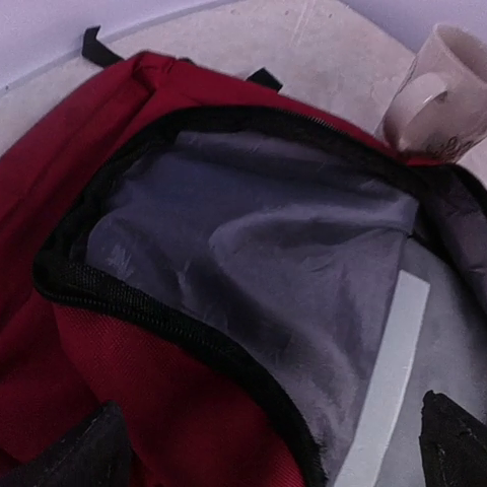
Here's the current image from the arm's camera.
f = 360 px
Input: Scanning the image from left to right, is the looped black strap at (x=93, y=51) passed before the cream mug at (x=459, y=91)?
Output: yes
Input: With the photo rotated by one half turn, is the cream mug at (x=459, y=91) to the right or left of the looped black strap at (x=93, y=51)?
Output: left
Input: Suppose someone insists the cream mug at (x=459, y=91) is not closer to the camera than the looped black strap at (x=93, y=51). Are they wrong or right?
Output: wrong
